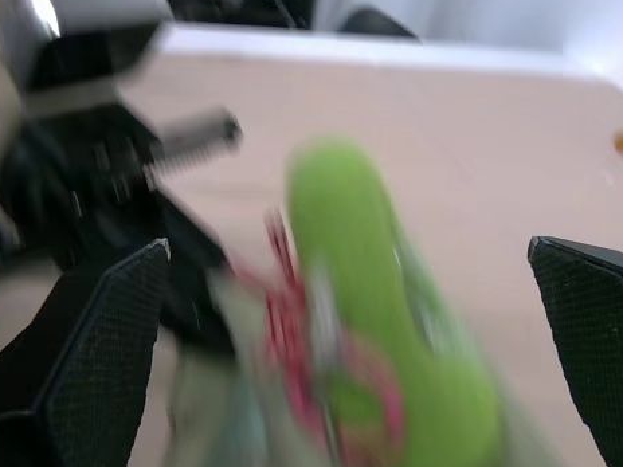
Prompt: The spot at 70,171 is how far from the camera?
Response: about 0.168 m

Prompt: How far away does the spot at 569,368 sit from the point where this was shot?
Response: about 0.093 m

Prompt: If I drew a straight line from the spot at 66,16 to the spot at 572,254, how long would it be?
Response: about 0.129 m

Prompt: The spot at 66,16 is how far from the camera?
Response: about 0.131 m

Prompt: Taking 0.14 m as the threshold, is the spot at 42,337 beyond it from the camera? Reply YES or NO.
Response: NO

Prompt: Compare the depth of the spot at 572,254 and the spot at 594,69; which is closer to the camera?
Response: the spot at 572,254

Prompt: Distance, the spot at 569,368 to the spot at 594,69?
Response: about 0.864 m

